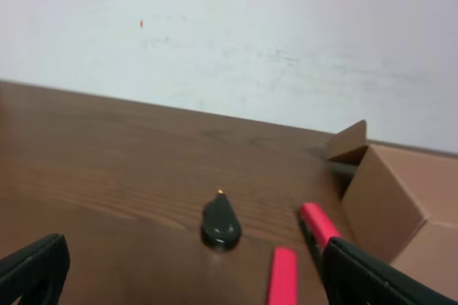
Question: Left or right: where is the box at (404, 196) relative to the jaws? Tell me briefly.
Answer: It's right for the box.

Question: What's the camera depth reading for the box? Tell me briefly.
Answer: 0.272 m from the camera.

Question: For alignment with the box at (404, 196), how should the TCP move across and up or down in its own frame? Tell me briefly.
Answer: The gripper should go 0.210 m right and 0.086 m down.

